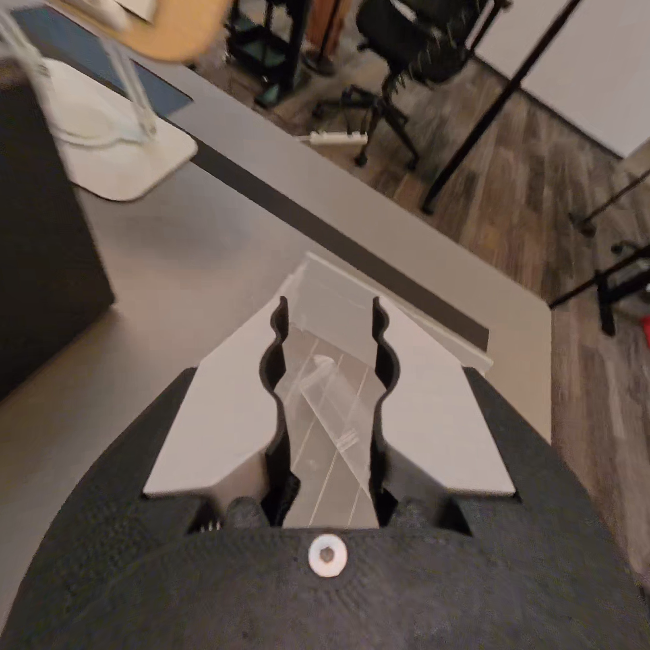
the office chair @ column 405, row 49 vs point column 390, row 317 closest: Point column 390, row 317
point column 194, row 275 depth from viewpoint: 369 millimetres
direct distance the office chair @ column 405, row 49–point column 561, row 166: 2352 millimetres
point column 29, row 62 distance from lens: 392 millimetres
